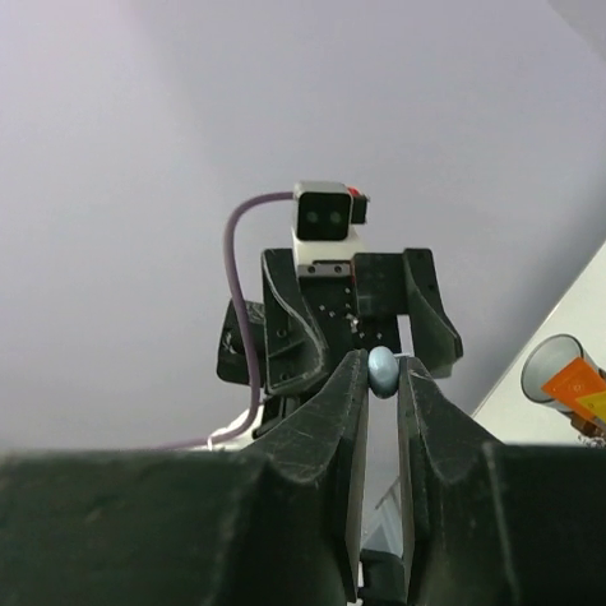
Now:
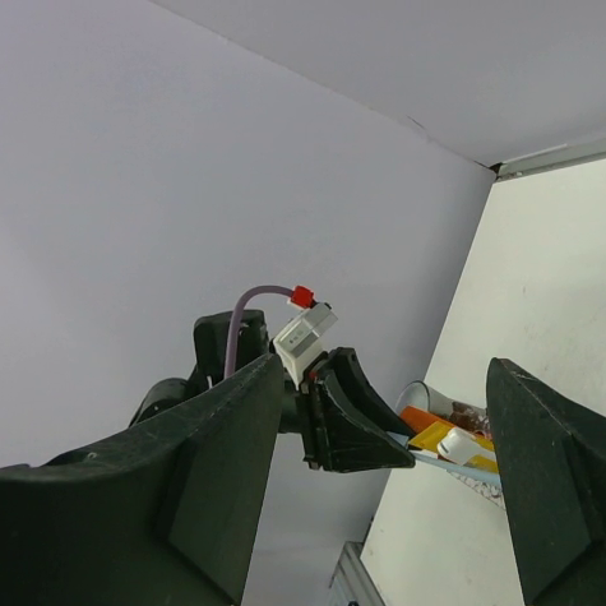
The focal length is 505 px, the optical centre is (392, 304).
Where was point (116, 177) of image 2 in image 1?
[285, 34]
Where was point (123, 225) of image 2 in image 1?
[279, 88]
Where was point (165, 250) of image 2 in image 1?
[313, 127]
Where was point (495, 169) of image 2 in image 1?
out of view
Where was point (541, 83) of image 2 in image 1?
out of view
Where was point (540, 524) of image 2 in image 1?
on the gripper
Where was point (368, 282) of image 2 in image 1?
[505, 218]
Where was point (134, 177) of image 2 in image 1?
[303, 39]
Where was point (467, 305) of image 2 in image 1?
out of view
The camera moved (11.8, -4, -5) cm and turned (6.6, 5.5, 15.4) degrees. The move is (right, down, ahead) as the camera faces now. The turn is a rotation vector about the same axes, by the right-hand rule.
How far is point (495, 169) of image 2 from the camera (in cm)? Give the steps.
Match in image 1: out of view, so can't triangulate
Depth by eye ≈ 95.2 cm
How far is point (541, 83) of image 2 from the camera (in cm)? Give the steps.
Match in image 1: out of view, so can't triangulate
Depth by eye ≈ 61.3 cm
